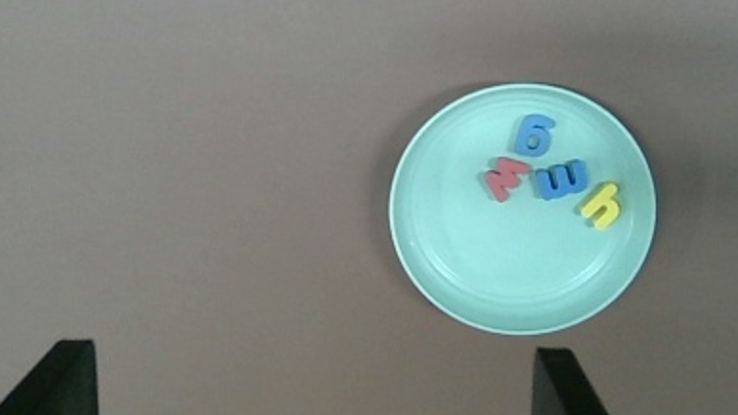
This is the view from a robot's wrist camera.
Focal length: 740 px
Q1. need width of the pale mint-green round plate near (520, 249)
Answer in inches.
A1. 7.8in

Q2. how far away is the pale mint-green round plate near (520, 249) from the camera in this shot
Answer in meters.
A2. 0.591m

